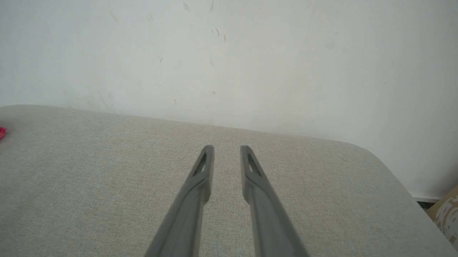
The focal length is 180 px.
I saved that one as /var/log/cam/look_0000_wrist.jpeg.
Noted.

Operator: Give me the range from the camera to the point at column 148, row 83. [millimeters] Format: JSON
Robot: {"answer_mm": 546}
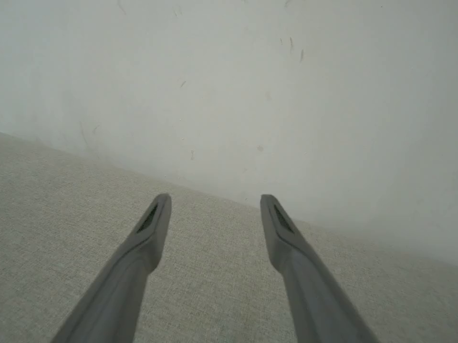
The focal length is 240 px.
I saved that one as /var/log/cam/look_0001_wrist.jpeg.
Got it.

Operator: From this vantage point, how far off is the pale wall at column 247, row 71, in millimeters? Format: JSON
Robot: {"answer_mm": 358}
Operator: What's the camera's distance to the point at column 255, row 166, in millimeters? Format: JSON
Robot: {"answer_mm": 424}
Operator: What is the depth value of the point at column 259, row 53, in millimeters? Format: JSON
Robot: {"answer_mm": 343}
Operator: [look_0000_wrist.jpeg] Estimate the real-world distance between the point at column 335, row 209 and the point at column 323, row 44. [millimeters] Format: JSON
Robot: {"answer_mm": 372}
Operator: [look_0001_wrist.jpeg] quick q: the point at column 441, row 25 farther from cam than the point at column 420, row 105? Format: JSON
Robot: {"answer": false}
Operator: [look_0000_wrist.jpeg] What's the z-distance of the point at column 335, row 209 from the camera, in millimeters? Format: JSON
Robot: {"answer_mm": 267}
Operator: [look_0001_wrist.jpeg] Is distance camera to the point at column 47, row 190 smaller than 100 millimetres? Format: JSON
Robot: {"answer": false}
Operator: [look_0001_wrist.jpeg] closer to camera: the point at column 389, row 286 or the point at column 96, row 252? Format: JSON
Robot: {"answer": "point at column 96, row 252"}
